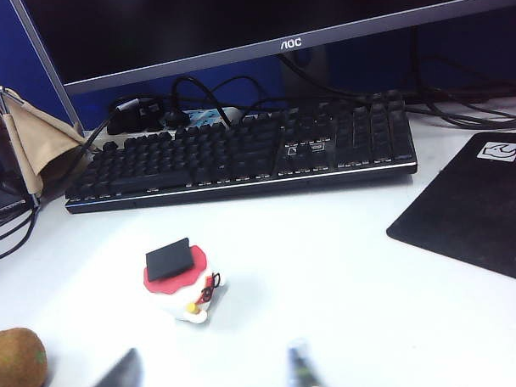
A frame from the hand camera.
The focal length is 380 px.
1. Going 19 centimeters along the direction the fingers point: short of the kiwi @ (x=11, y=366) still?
No.
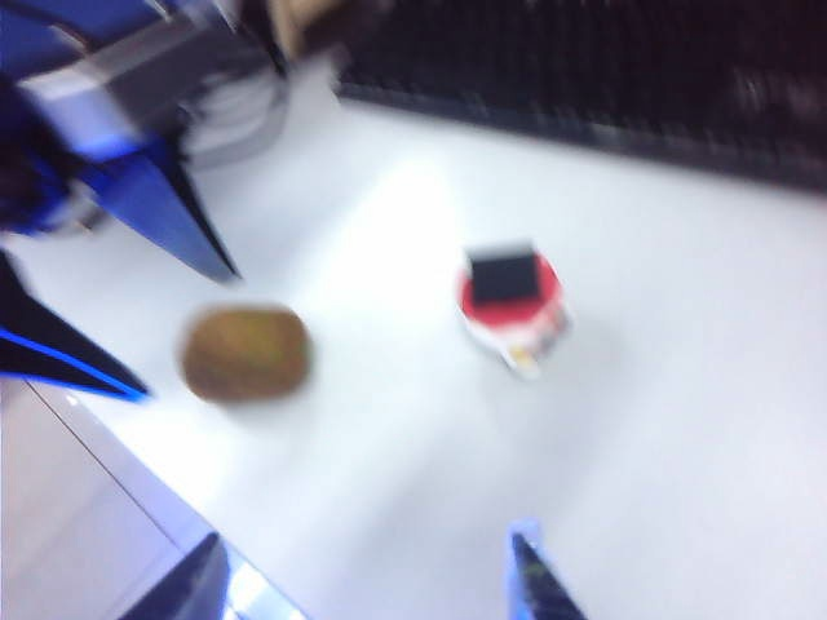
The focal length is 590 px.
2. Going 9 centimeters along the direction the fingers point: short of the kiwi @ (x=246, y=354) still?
Yes.
